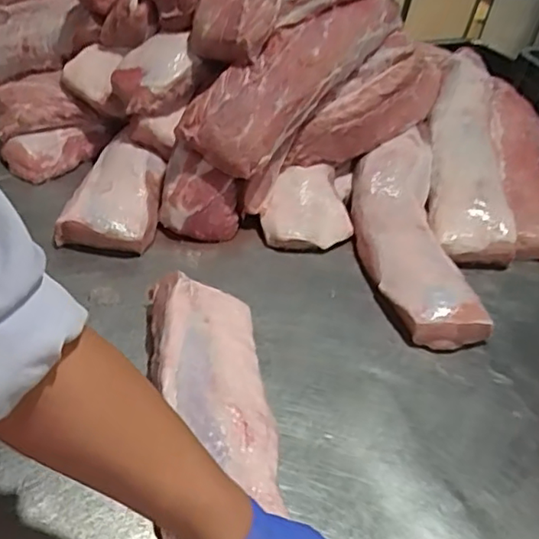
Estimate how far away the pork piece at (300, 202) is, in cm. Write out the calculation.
Edge pixels: (259, 213), (348, 213)
True size ≈ 14.7 cm
Size in pixels = 348 - 259 = 89 px
Focal length ≈ 590 px
Distance = focal length * true size / size in pixels = 590 * 14.7 / 89 = 97.4 cm
